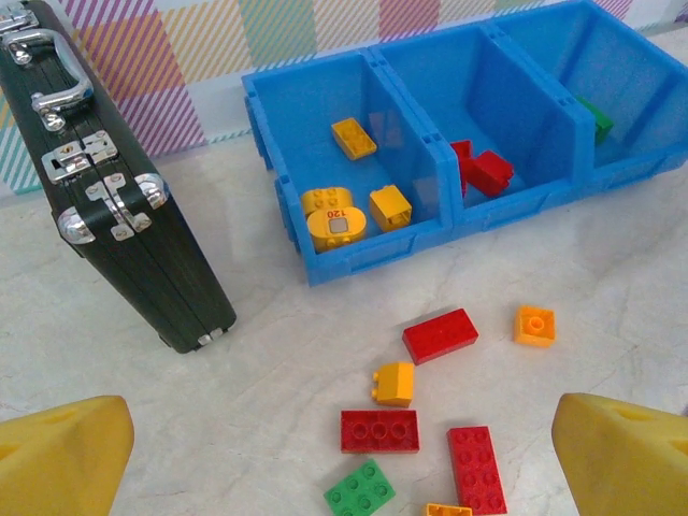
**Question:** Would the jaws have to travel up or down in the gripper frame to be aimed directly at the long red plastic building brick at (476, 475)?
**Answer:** Go down.

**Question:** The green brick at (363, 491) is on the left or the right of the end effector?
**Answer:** I'd say right.

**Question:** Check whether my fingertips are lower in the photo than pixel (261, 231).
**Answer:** Yep.

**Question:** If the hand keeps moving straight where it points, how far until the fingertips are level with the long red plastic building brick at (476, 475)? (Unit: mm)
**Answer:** That'd be 153 millimeters.

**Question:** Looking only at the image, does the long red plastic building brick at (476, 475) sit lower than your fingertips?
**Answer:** Yep.

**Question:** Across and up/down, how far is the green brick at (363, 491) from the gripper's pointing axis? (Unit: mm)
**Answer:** Shift 20 millimeters right and 233 millimeters down.

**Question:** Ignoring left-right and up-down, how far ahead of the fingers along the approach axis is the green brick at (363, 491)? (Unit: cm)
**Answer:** Roughly 14.6 centimeters ahead of the tips.

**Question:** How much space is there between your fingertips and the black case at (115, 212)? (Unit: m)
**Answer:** approx 0.206 meters

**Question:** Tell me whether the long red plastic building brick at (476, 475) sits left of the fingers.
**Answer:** Nope

